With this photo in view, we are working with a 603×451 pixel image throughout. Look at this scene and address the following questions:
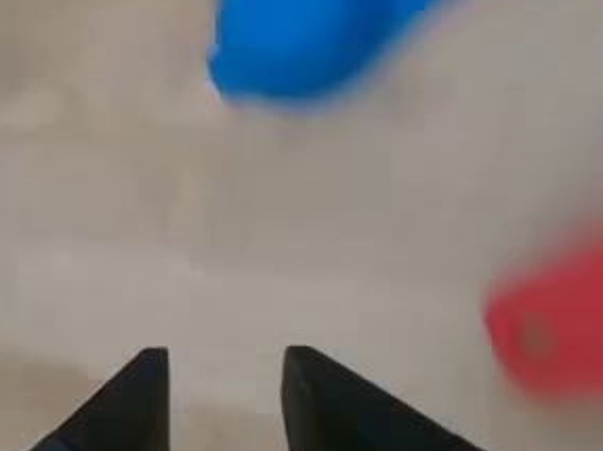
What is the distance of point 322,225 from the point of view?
7.96 inches

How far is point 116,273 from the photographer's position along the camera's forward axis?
23.2 cm

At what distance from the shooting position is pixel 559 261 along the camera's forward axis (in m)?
0.178

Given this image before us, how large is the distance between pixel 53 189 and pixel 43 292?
4.0cm

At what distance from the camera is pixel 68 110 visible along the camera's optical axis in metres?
0.244

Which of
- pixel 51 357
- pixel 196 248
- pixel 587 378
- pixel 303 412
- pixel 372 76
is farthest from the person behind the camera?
pixel 51 357

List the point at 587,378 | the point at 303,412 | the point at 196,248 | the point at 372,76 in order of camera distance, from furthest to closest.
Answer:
the point at 196,248
the point at 372,76
the point at 587,378
the point at 303,412

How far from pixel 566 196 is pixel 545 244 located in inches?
0.48

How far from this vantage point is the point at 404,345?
0.191 meters

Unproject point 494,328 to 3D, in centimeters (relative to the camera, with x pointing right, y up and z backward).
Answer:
(4.7, -2.6, -18.3)

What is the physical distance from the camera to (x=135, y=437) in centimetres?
6.9

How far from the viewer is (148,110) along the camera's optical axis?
0.752 ft

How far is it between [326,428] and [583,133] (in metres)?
0.120

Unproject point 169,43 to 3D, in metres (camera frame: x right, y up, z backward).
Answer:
(-0.045, 0.061, -0.227)

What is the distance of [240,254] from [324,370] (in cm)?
12.0

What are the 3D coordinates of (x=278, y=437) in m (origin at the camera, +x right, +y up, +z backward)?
(-0.007, -0.064, -0.205)

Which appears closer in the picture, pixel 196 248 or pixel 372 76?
pixel 372 76

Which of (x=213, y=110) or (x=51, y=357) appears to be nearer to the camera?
(x=213, y=110)

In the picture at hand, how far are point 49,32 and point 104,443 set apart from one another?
8.67 inches

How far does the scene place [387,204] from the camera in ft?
0.640

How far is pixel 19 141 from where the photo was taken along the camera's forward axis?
10.01 inches

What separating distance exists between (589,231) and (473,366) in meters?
0.042

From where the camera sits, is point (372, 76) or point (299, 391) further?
point (372, 76)
